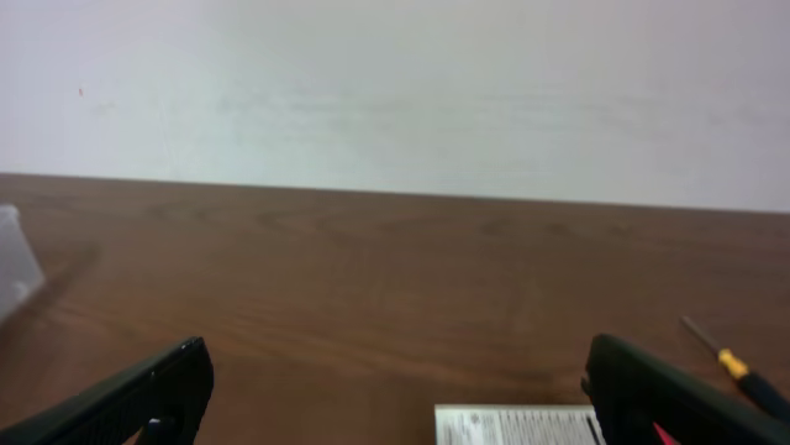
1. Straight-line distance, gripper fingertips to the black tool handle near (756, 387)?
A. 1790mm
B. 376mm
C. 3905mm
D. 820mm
B. 376mm
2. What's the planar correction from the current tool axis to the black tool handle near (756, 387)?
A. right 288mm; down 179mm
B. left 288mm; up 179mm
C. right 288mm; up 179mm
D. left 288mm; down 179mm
A. right 288mm; down 179mm
